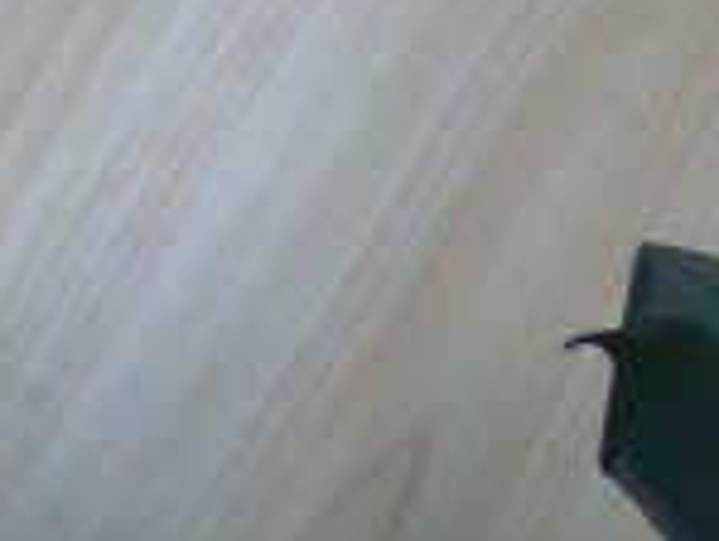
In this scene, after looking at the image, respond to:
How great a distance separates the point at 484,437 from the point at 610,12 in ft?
0.24

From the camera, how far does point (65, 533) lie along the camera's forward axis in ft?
0.49

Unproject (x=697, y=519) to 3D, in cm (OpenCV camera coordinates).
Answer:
(2.9, 2.2, 9.6)

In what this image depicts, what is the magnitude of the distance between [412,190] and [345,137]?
0.01 meters

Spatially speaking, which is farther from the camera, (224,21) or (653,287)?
(224,21)

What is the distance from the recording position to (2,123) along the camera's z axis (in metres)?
0.18

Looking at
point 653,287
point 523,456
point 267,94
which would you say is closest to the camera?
point 653,287

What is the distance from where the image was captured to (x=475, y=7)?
0.606ft

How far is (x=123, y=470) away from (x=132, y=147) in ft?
0.19

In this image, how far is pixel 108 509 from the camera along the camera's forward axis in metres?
0.15

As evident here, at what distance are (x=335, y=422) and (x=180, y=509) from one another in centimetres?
2.6

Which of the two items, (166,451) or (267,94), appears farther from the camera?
(267,94)

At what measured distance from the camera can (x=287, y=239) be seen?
0.554 ft

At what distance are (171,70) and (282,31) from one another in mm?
21

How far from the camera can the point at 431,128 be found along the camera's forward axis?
17.5 centimetres

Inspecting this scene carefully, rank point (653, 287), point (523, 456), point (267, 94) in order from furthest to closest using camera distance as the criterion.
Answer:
point (267, 94), point (523, 456), point (653, 287)

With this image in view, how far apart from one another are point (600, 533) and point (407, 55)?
83 mm

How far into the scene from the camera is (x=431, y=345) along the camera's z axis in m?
0.16

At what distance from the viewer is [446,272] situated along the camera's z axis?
0.17 m

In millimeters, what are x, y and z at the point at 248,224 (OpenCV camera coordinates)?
(-18, -7, 170)

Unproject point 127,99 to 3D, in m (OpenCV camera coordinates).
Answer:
(-0.041, -0.030, 0.183)

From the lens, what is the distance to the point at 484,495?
150mm

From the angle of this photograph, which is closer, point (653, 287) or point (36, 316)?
point (653, 287)
